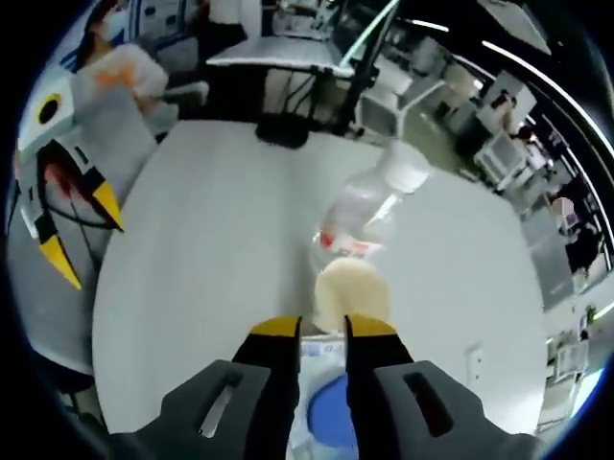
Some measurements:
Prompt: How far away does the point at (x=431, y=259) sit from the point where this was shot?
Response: Depth: 30cm.

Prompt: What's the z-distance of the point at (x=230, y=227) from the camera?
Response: 24cm or so.

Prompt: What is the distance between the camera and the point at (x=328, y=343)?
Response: Approximately 19cm.

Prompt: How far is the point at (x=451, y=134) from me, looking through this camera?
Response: Depth: 264cm.

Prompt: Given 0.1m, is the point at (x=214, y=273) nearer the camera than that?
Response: no

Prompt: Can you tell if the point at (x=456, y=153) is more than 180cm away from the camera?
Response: yes

